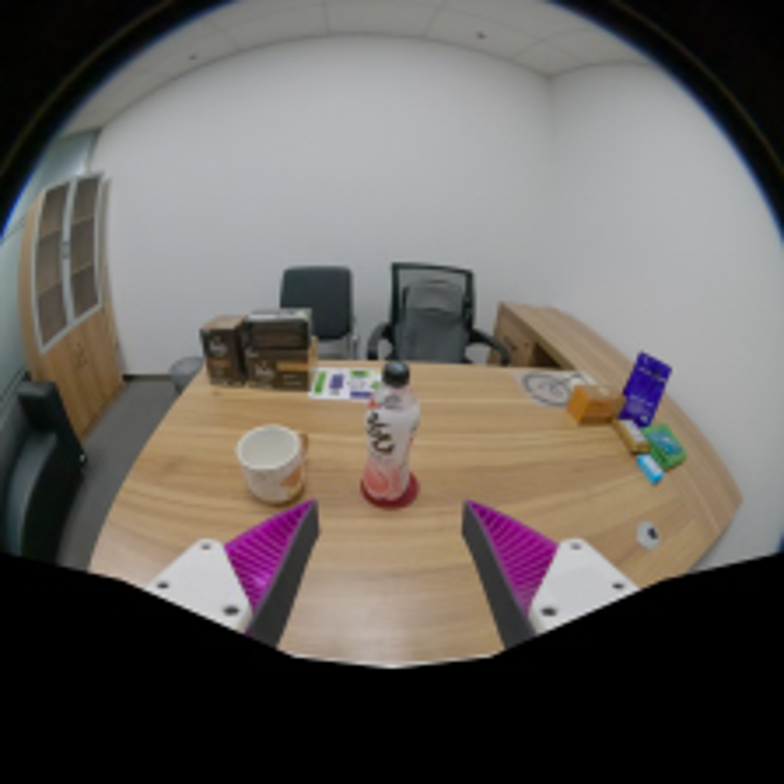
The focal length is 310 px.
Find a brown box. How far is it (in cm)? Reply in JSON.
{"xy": [222, 337], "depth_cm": 58.8}
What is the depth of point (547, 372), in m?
0.85
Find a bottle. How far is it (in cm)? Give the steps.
Location: (393, 411)
Edges: (368, 430), (413, 433)
Span in the image = √((413 − 368)² + (433 − 430)²) = 45 px
Physical span ≈ 5.4 cm
Distance from the camera = focal length × physical span ÷ span in the image = 310 × 5.4 ÷ 45 = 37.2 cm
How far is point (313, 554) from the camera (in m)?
0.35
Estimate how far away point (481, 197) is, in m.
1.49
